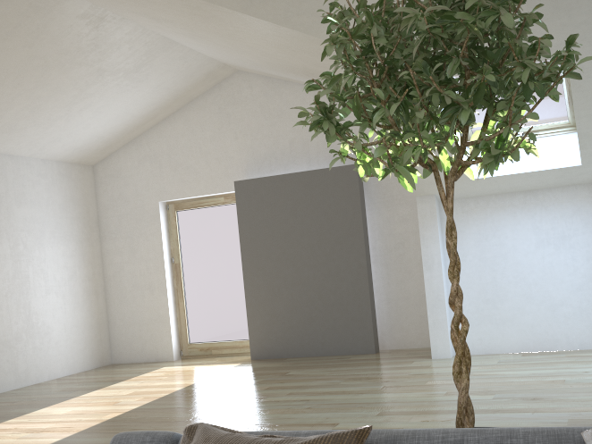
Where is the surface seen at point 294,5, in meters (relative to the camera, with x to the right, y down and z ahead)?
(-0.01, -1.51, 5.62)

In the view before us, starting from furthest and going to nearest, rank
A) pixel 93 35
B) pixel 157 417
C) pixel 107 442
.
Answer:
pixel 93 35 → pixel 157 417 → pixel 107 442

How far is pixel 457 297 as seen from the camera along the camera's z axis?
2319mm

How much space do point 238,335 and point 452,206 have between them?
8380 millimetres

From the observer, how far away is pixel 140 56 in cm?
874

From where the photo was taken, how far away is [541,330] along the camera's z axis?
8.08m

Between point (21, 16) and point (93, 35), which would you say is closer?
point (21, 16)

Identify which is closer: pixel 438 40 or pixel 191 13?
pixel 438 40

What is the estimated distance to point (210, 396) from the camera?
284 inches

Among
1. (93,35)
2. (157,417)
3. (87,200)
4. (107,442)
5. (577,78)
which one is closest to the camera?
(577,78)

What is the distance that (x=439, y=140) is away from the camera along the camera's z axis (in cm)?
215

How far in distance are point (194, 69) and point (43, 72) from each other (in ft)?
6.80

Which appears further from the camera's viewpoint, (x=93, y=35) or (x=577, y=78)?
(x=93, y=35)

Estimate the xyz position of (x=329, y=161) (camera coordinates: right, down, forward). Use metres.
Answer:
(0.41, -0.74, 9.82)

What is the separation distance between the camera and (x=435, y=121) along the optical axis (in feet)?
7.09

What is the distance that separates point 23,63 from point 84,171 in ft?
10.5

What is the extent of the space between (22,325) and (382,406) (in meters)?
5.20

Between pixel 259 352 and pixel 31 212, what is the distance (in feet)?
10.8

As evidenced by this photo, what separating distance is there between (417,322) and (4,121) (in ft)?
17.1

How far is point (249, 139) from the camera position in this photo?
10.2m

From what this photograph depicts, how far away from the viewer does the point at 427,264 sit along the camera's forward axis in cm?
834

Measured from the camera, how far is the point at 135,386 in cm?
836

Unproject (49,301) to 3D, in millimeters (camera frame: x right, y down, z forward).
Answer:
(-3077, 995, 9850)
